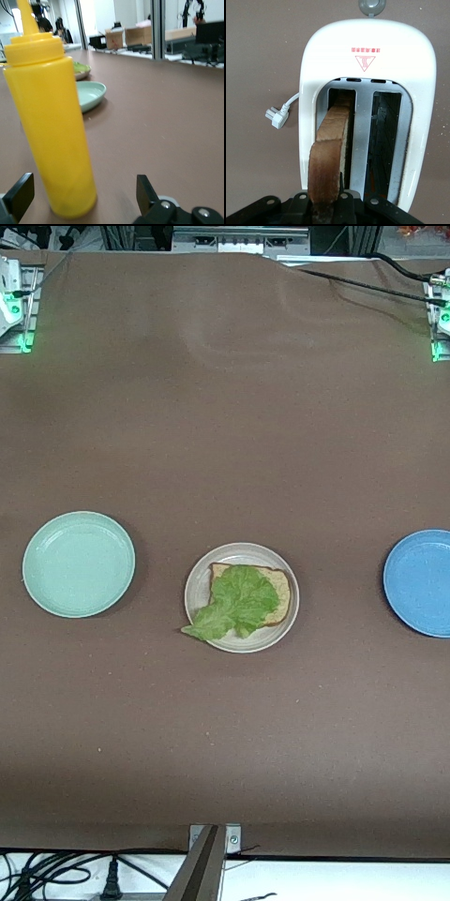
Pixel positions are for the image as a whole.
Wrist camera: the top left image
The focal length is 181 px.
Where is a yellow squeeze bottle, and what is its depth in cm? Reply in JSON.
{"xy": [48, 126], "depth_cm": 11.6}
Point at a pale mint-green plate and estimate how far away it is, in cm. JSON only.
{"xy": [90, 93], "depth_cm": 45.5}
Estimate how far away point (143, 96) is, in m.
0.412
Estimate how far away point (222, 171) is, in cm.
18.2
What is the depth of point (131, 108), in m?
0.357
